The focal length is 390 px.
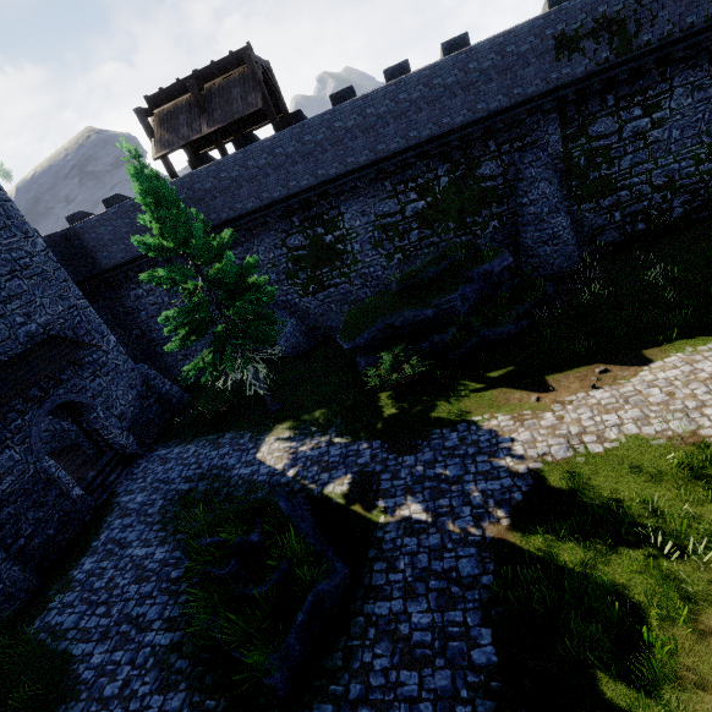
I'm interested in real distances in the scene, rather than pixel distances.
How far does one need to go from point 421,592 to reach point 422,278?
12299 mm

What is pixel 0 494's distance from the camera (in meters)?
13.7

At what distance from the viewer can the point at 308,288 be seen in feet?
72.6

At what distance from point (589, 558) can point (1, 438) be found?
60.2 ft

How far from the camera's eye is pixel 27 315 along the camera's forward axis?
16.2 metres

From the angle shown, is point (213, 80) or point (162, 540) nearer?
point (162, 540)

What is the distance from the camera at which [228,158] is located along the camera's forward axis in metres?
18.8

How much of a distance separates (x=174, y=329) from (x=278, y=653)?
10.3 m

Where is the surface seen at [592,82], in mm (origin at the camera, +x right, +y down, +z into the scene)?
(9762, -11229, 15899)

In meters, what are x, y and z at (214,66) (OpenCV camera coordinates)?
(-6.63, -13.66, 18.94)

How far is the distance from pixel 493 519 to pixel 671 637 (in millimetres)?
3577

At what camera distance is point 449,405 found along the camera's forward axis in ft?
43.3

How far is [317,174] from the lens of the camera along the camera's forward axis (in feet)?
61.5

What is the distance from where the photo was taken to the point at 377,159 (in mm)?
18096

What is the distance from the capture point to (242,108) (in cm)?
1810

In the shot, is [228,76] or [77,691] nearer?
[77,691]

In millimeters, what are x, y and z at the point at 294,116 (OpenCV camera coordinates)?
(-3284, -12888, 21432)

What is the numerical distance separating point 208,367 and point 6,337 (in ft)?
26.5

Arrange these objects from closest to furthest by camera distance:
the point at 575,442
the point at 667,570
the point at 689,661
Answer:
the point at 689,661 < the point at 667,570 < the point at 575,442

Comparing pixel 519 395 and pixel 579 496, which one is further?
pixel 519 395

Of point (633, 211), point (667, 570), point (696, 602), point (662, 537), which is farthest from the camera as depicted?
point (633, 211)

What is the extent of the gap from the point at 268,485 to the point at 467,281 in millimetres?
11003

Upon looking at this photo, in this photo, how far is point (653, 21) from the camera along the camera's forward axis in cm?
1474
